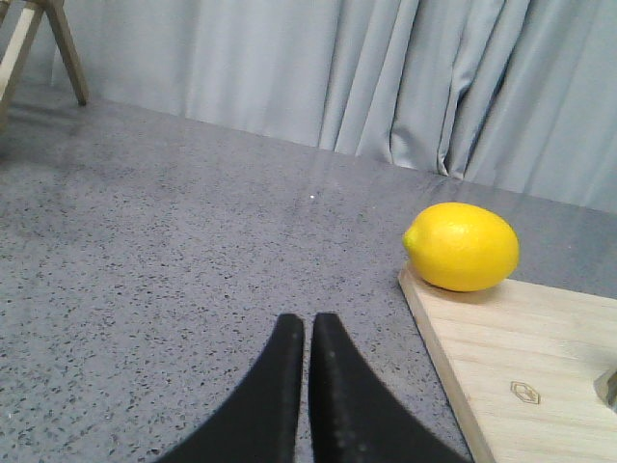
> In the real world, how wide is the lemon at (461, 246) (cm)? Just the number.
8.0
